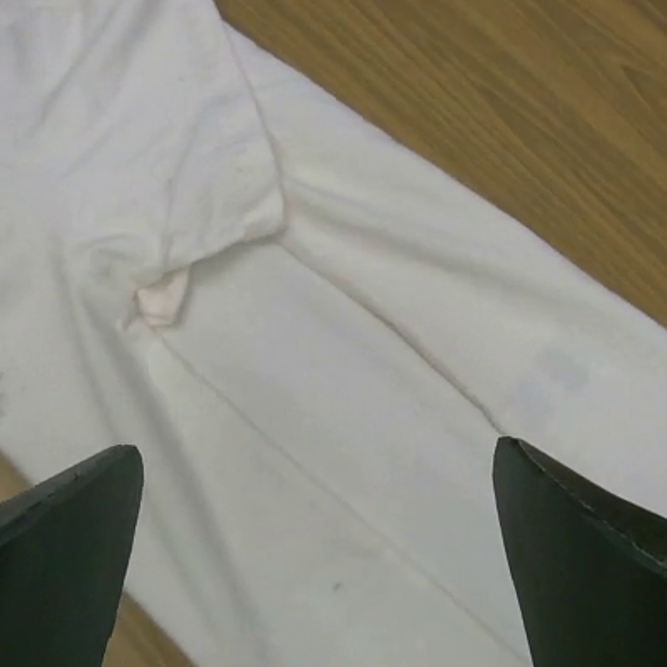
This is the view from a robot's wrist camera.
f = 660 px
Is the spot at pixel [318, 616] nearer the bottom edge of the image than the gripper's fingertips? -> Yes.
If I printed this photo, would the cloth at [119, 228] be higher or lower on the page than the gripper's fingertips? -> In the photo, the cloth at [119, 228] appears higher than the gripper's fingertips.
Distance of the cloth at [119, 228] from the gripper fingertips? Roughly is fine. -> That's about 0.23 meters.
